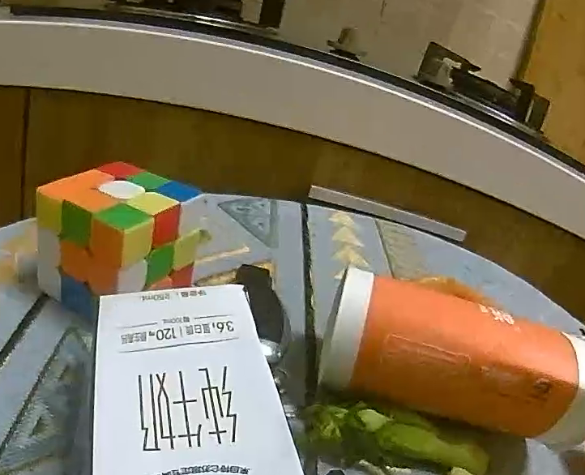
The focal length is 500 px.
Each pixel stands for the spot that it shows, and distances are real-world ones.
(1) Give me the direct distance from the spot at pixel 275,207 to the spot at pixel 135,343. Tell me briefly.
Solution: About 9.3 inches apart.
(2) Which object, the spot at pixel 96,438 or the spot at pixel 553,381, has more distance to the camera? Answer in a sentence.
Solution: The spot at pixel 553,381 is deeper.
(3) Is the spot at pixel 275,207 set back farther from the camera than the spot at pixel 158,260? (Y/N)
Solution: Y
